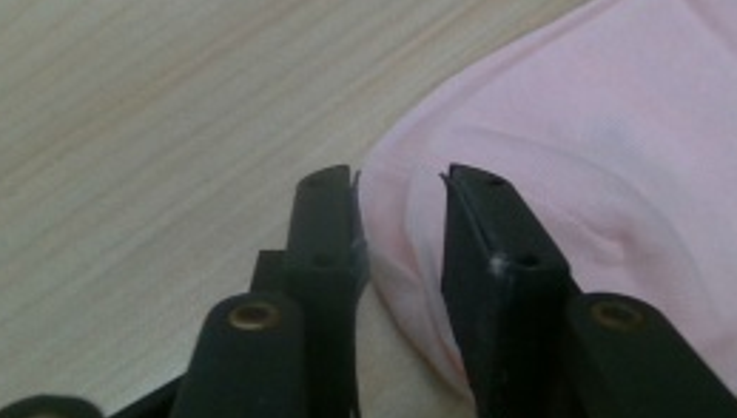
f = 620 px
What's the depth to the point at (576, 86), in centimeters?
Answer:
13 cm.
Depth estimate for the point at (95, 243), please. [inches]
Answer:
5 in.
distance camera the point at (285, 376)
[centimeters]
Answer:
6 cm.
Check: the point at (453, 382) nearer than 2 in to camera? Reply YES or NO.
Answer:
NO.
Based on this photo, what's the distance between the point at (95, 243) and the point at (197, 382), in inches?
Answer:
3 in.
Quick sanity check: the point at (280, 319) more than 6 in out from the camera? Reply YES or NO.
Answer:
NO.
